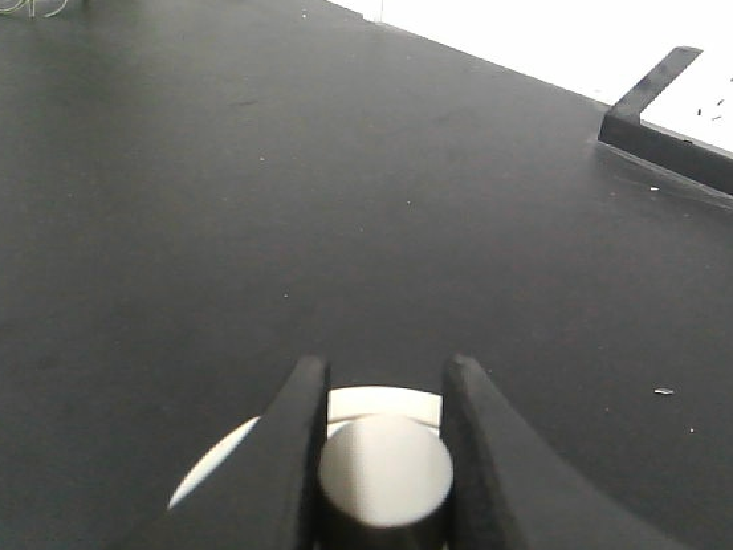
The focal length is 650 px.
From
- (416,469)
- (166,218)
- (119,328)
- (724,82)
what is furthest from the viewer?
(724,82)

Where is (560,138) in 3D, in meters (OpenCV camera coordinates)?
(0.156, -0.111, 0.522)

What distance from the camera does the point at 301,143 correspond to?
48.4 centimetres

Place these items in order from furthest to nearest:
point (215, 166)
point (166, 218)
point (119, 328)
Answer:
point (215, 166) > point (166, 218) > point (119, 328)

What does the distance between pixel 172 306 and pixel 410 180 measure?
7.64 inches

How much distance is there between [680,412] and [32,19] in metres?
0.758

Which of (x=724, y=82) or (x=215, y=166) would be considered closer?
(x=215, y=166)

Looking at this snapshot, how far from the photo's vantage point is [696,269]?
0.362 m

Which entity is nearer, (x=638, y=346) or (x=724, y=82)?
(x=638, y=346)

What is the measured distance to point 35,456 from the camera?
0.235 m

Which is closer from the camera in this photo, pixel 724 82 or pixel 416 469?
pixel 416 469

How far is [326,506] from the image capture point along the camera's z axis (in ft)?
0.351

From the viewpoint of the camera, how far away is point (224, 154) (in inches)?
18.11

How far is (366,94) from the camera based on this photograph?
0.589 m

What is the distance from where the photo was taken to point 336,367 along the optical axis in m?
0.280

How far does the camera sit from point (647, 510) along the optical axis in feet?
0.748

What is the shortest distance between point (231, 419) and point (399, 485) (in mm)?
156

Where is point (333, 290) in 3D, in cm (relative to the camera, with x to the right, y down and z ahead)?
(-1.6, 0.8, 32.7)

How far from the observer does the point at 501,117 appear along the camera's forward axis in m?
0.557

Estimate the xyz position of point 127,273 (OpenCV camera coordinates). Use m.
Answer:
(-0.118, -0.001, 0.331)

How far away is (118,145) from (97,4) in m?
0.458

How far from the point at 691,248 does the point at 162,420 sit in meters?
0.304

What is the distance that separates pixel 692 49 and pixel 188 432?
0.482 meters
